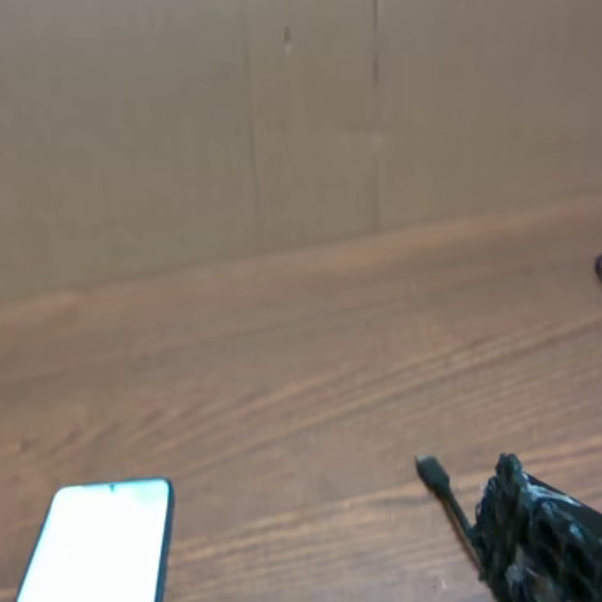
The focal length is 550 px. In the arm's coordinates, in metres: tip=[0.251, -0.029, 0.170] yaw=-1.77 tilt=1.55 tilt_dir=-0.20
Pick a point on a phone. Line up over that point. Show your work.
Phone: at (99, 561)
Spot straight below the gripper: below the picture
Error right in the picture ≈ -0.087 m
Error up in the picture ≈ 0.124 m
Picture right, in the arm's axes = (cos(yaw), sin(yaw)) = (cos(-1.77), sin(-1.77)) = (-0.198, -0.980)
Picture up, in the arm's axes = (-sin(yaw), cos(yaw)) = (0.980, -0.198)
Move = error right × picture right + error up × picture up = -0.087 × (-0.198, -0.980) + 0.124 × (0.980, -0.198) = (0.139, 0.061) m
Target = tip + move = (0.251, -0.029) + (0.139, 0.061) = (0.390, 0.032) m
Distance to move = √(0.139² + 0.061²) = 0.152 m
Lined up to begin with (within 0.02 m)? 0.152 ≥ 0.02, so no
